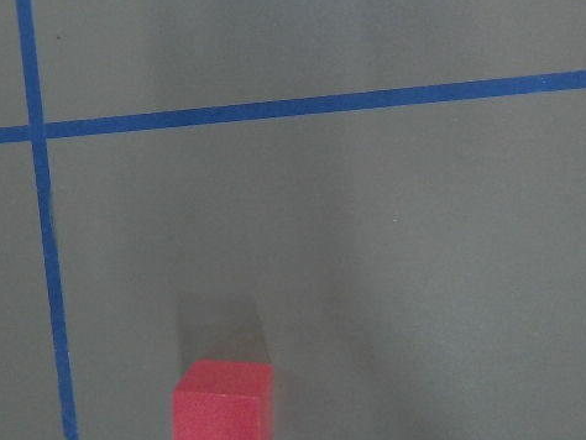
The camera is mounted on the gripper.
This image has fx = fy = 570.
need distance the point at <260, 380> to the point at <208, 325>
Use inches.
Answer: approximately 2.1in
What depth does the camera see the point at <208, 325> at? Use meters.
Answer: approximately 0.363m
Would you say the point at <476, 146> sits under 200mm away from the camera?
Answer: no
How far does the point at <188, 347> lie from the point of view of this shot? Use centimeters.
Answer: approximately 36.6cm
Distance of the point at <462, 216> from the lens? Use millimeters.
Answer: approximately 340mm
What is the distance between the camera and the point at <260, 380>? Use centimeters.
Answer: approximately 33.1cm
